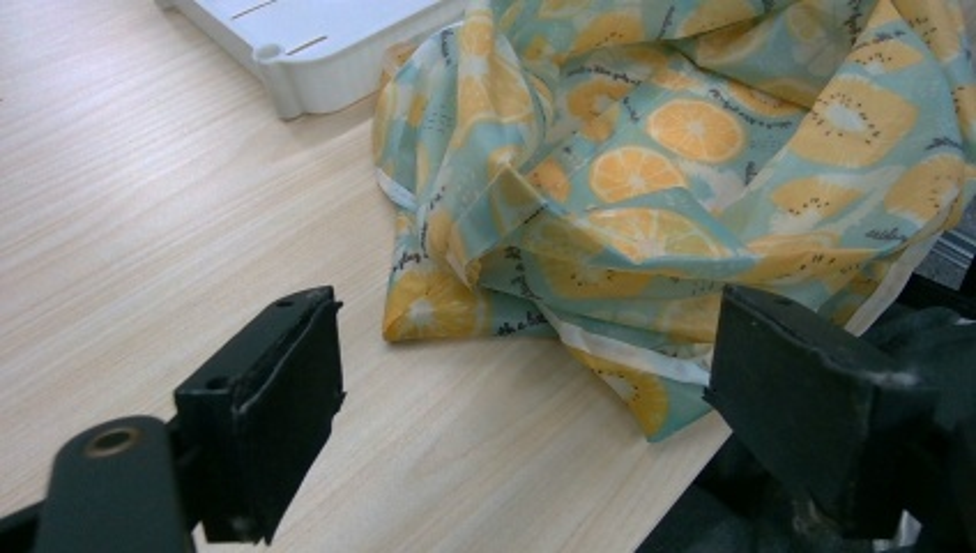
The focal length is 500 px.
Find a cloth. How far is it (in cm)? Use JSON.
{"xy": [691, 173], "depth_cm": 24.9}
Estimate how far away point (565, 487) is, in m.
0.171
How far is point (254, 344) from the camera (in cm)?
7.5
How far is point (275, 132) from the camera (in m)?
0.273
